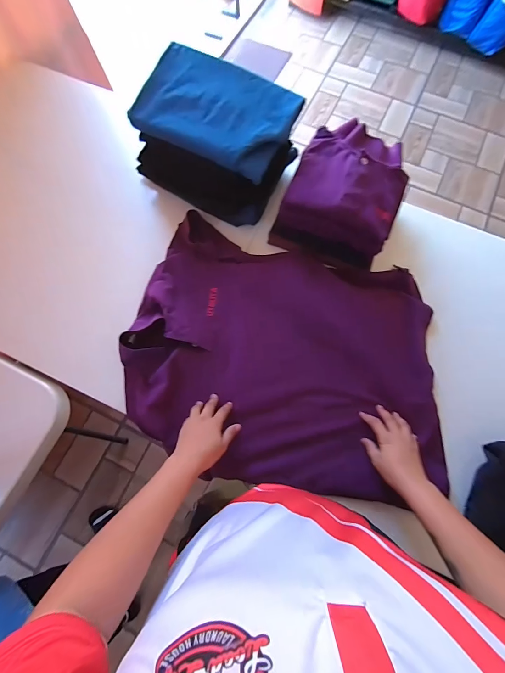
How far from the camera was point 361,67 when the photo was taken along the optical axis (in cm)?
193.6

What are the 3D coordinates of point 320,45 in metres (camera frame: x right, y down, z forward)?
(0.470, -2.006, 2.039)

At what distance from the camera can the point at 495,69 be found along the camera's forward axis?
1.90 meters

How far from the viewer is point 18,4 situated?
2.704 feet

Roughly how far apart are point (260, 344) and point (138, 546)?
0.40m

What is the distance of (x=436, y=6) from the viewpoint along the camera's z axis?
1.83 m

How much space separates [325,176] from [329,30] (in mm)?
2359

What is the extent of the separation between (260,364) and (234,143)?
43.9 centimetres

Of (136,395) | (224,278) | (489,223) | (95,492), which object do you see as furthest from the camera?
(489,223)

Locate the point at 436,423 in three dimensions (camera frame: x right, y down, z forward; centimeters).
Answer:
(36.6, 17.4, 58.8)

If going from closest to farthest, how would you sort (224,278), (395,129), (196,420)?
1. (196,420)
2. (224,278)
3. (395,129)

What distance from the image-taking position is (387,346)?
639 millimetres

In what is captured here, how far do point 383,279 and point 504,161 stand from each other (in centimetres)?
182.2

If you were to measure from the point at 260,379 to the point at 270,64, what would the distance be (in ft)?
6.93

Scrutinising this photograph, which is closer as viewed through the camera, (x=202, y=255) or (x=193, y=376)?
(x=193, y=376)

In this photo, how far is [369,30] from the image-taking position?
1982 mm

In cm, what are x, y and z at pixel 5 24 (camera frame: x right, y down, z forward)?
(-69.0, -87.2, 82.5)

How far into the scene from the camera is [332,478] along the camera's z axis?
22.88 inches

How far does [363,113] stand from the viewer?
184.3 centimetres

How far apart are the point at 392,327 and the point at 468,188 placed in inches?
64.02

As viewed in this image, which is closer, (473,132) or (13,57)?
(13,57)

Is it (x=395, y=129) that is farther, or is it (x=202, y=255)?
(x=395, y=129)

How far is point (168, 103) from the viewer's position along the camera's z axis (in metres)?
0.59
